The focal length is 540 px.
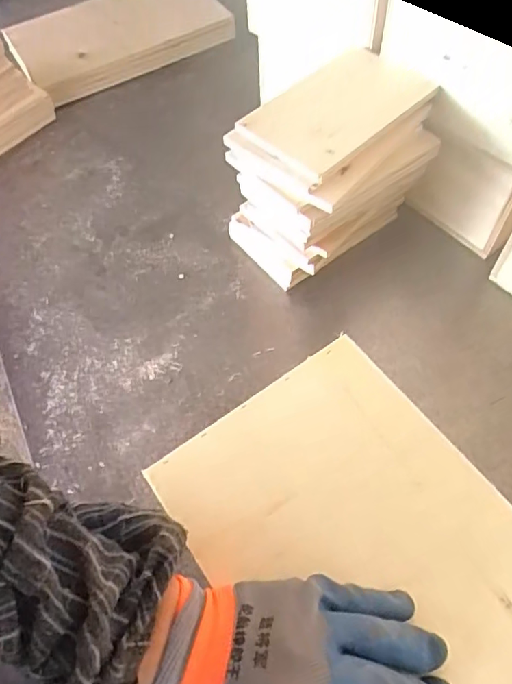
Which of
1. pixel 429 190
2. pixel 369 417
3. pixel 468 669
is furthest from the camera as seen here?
pixel 429 190

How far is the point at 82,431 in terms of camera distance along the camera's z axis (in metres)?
0.569

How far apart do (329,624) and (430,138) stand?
50.1 centimetres

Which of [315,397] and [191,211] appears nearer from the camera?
[315,397]

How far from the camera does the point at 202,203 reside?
71.9 centimetres

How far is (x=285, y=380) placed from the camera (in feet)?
1.449

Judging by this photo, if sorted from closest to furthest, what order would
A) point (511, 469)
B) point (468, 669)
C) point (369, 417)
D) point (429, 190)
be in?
point (468, 669), point (369, 417), point (511, 469), point (429, 190)

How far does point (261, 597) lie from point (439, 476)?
160 mm

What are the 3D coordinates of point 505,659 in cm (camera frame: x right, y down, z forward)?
(15.5, 19.7, 33.3)

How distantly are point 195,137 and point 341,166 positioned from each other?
0.362m

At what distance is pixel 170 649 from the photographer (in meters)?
0.306

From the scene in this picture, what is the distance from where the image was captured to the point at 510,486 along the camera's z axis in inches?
20.13

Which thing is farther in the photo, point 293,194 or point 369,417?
point 293,194

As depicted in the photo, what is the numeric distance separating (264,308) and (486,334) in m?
0.257

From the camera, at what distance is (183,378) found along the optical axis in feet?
1.924

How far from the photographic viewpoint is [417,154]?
583 mm

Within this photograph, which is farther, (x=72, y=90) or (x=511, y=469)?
(x=72, y=90)

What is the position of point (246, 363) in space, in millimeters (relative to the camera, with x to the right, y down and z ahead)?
(-10, 24, 592)

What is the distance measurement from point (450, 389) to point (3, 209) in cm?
63.9

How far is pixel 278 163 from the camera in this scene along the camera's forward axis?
51.6cm

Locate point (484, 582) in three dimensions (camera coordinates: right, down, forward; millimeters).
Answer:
(151, 159, 355)

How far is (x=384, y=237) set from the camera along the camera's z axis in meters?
0.694

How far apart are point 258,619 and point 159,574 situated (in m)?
0.063
